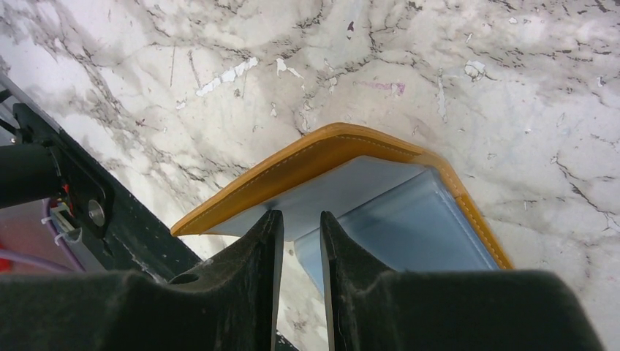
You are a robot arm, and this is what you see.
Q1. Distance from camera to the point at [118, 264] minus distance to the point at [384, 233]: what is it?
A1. 18.2 centimetres

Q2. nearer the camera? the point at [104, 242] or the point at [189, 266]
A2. the point at [189, 266]

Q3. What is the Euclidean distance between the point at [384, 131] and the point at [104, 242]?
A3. 33.8 centimetres

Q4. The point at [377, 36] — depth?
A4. 15.0 centimetres

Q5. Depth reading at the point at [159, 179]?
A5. 27.0 centimetres

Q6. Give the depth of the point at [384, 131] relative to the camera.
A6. 16.0 centimetres

